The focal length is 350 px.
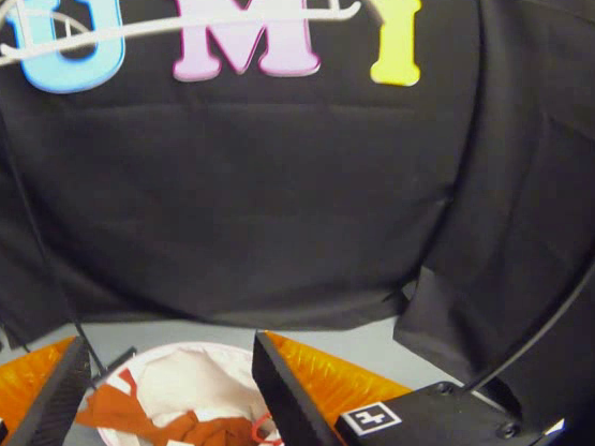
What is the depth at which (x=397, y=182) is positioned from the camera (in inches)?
37.51

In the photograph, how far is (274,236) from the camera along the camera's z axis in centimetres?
92.0

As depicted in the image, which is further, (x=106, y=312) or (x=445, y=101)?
(x=106, y=312)

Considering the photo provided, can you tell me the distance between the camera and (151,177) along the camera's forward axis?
0.738 metres

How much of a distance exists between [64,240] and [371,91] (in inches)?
36.56

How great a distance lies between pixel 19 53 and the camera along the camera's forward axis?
472 mm

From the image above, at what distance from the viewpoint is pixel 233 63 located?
654 millimetres

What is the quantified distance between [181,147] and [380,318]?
1050 millimetres

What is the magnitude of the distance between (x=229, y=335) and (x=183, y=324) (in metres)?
0.168

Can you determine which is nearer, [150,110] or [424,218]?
[150,110]

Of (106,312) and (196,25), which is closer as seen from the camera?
(196,25)

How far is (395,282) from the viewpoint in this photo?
4.090 feet

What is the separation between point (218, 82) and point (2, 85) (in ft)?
1.711

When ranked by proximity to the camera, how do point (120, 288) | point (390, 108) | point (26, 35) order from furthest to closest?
point (120, 288), point (390, 108), point (26, 35)

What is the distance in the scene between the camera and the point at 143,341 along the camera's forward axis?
101.8 cm

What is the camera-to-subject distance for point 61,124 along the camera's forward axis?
0.605 meters

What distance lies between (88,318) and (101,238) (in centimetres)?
46.6

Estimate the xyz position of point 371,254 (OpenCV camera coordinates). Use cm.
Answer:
(24.6, 11.6, 109.3)

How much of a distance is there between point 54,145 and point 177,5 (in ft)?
1.550

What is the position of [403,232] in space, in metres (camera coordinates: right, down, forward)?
(0.358, 0.040, 1.097)

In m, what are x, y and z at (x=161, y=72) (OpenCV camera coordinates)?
(-0.268, -0.366, 0.619)

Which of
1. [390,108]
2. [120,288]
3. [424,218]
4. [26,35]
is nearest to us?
[26,35]

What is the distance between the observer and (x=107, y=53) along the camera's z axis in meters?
0.556
